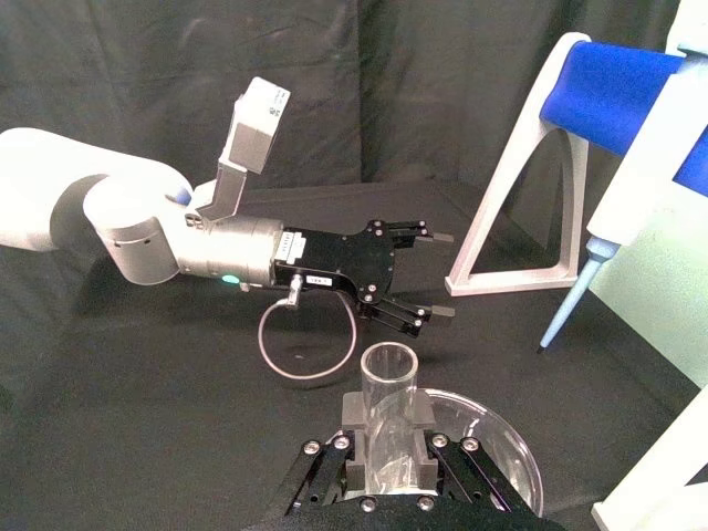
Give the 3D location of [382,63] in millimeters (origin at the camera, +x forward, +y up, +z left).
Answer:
(705, 330, -47)

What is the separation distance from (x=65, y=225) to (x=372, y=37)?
0.530 meters

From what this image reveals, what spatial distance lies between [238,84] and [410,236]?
1.471 feet

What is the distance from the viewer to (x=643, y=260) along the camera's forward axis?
788mm

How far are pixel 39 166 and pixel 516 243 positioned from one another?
0.559 meters

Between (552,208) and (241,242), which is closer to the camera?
(241,242)

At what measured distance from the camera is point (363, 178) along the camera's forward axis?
31.90 inches

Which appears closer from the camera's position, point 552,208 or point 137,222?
point 137,222

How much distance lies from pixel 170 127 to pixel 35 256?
33.2 cm

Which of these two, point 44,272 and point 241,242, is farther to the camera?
point 44,272

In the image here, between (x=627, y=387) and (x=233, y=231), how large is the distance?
0.382 metres

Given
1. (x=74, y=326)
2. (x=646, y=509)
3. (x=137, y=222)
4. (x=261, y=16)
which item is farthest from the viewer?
(x=261, y=16)

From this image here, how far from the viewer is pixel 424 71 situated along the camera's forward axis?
0.719m

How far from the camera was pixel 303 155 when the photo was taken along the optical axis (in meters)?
0.758

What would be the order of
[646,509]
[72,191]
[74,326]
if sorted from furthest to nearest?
[74,326] > [72,191] > [646,509]

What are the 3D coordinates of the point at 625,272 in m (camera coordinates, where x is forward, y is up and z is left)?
(0.833, -0.012, -0.525)

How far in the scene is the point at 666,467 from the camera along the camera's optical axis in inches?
9.94

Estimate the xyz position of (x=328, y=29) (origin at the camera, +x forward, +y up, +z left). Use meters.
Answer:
(0.649, 0.356, 0.038)

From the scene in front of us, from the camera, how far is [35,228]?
0.344 metres

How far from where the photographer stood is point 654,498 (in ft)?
0.853

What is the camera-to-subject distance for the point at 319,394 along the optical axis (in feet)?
1.262

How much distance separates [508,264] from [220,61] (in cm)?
51.3

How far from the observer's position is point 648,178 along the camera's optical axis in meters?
0.266
